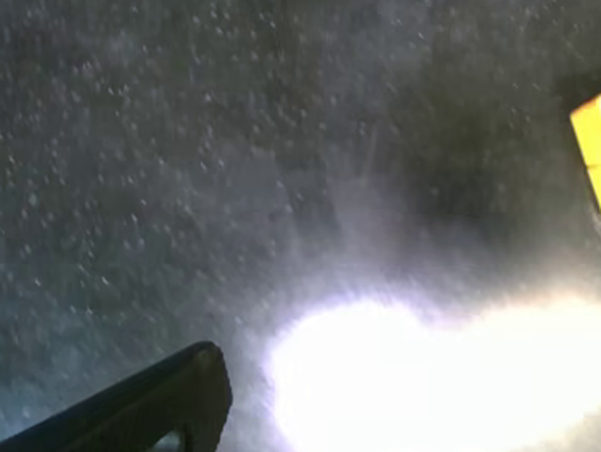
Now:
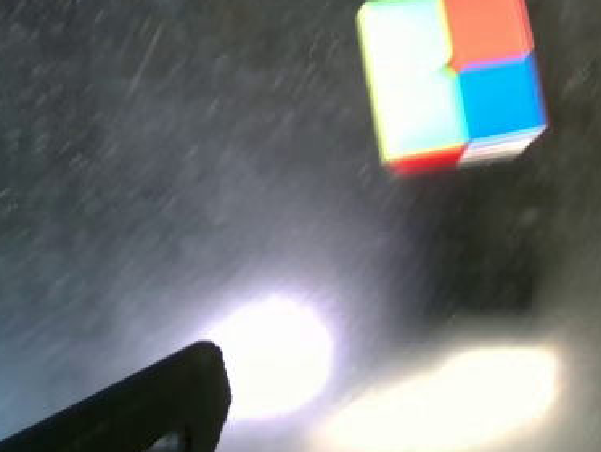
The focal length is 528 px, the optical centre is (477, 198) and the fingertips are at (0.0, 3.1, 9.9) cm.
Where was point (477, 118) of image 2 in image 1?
out of view
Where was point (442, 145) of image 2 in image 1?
out of view
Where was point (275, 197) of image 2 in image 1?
[502, 257]
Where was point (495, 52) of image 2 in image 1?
out of view
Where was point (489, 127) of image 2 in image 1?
out of view
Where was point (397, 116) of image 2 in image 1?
out of view
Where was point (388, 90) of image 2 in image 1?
out of view
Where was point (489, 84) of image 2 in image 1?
out of view
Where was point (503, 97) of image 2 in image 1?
out of view
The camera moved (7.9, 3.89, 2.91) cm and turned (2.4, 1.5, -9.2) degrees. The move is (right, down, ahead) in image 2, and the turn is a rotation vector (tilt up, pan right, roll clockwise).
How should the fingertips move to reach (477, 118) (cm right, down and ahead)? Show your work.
Same point in image 1: out of view, so can't triangulate
Estimated depth ≈ 16.2 cm
Right of the camera = (x − centre x) × depth ÷ focal length = (477 − 477) × 16.2 ÷ 528 = 0.0 cm
Down from the camera = (y − centre y) × depth ÷ focal length = (118 − 198) × 16.2 ÷ 528 = -2.5 cm
From the fingertips = (right, down, depth) − fingertips = (0.0, -2.5, 16.2) − (0.0, 3.1, 9.9) = (0.0, -5.6, 6.3) cm
Between the fingers? no
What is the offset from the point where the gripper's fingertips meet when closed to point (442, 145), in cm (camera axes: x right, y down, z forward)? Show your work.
Same point in image 1: out of view, so can't triangulate
Estimated depth ≈ 16.1 cm
Right of the camera = (x − centre x) × depth ÷ focal length = (442 − 477) × 16.1 ÷ 528 = -1.1 cm
Down from the camera = (y − centre y) × depth ÷ focal length = (145 − 198) × 16.1 ÷ 528 = -1.6 cm
From the fingertips = (right, down, depth) − fingertips = (-1.1, -1.6, 16.1) − (0.0, 3.1, 9.9) = (-1.1, -4.7, 6.2) cm
Between the fingers? no
